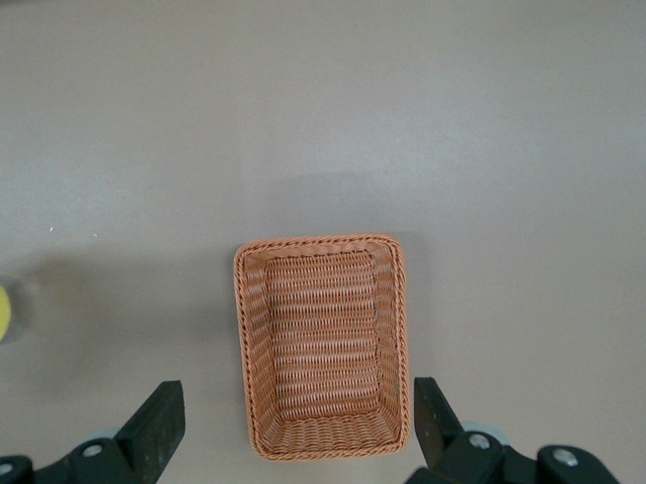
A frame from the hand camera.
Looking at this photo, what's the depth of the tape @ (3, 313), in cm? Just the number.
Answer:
57.8
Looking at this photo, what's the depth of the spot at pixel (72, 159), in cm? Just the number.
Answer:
60.6
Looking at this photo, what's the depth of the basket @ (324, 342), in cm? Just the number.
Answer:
63.4
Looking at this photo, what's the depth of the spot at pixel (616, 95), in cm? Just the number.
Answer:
58.1
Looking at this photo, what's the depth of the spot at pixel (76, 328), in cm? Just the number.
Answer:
63.7
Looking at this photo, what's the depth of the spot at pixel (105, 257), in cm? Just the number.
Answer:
62.4
